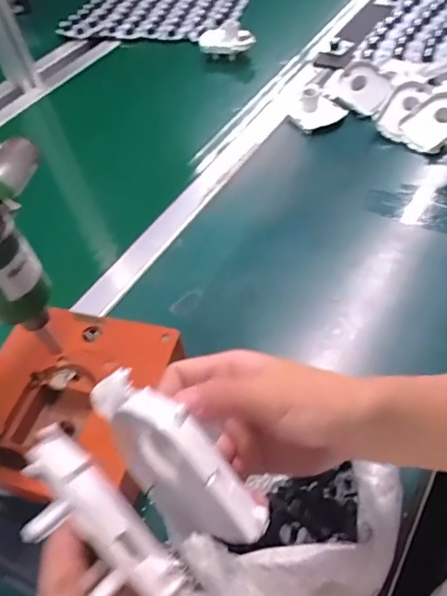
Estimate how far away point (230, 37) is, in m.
0.80
